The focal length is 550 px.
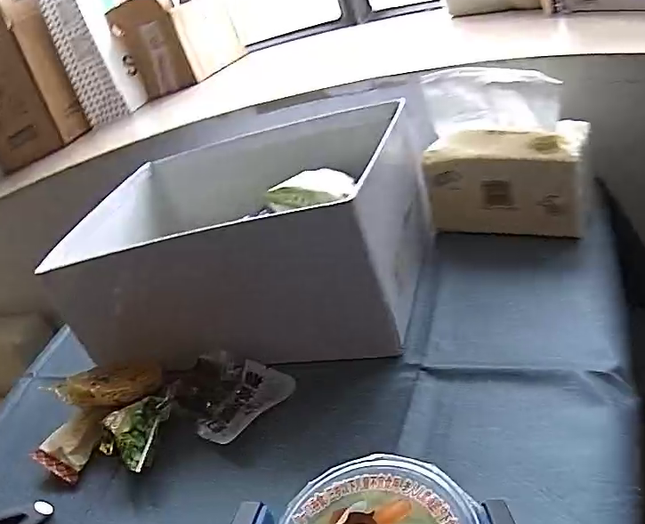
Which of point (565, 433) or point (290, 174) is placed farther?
point (290, 174)

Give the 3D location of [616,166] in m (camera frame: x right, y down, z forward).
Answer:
(0.294, -0.110, 0.500)

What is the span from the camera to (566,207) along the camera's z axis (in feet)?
1.347

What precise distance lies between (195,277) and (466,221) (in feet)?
0.779

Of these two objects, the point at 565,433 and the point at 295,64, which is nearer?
the point at 565,433

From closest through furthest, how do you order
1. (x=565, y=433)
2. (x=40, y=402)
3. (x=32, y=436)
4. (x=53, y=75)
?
(x=565, y=433) < (x=32, y=436) < (x=40, y=402) < (x=53, y=75)

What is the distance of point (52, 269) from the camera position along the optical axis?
1.340ft

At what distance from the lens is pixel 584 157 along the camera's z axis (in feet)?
1.420

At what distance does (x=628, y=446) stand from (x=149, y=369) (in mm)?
345

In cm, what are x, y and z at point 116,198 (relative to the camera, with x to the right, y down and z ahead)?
(-20.8, -7.1, 53.0)

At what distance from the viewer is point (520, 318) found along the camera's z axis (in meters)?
0.361

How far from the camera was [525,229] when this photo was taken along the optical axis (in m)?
0.443

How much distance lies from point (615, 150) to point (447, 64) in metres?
0.190

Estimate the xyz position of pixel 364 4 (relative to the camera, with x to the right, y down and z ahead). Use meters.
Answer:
(0.074, -0.535, 1.038)

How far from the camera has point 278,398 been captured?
14.56 inches

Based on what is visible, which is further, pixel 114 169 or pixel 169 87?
pixel 169 87

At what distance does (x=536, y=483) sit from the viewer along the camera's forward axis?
25.0 centimetres

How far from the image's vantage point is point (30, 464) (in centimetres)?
40.2

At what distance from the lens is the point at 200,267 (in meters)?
0.367

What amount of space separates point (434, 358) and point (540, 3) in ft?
2.220

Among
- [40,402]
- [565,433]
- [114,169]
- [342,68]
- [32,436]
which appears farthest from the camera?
[114,169]

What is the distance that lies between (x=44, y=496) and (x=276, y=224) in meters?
0.280

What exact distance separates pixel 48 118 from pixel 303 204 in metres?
0.836
